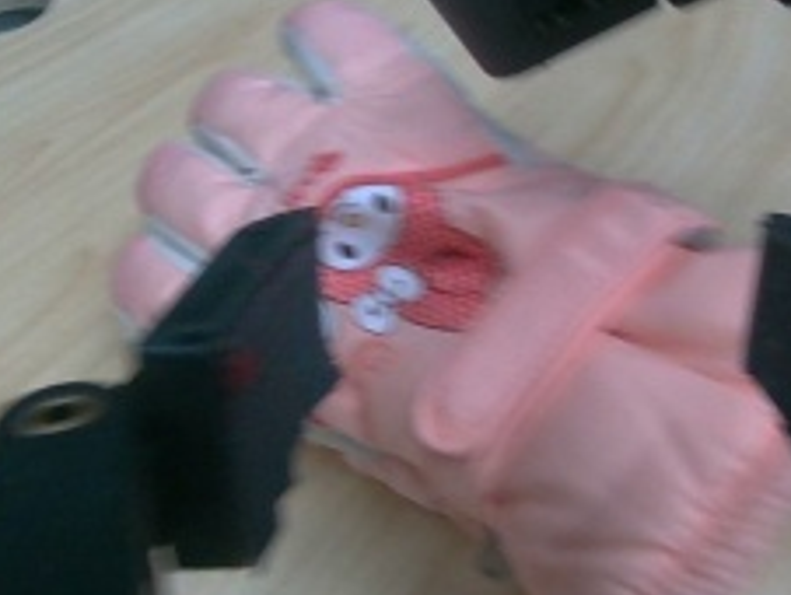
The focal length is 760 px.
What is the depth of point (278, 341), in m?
0.08
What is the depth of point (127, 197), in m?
0.29
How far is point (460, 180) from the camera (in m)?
0.18
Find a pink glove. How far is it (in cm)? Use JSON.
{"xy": [547, 404], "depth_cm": 14.5}
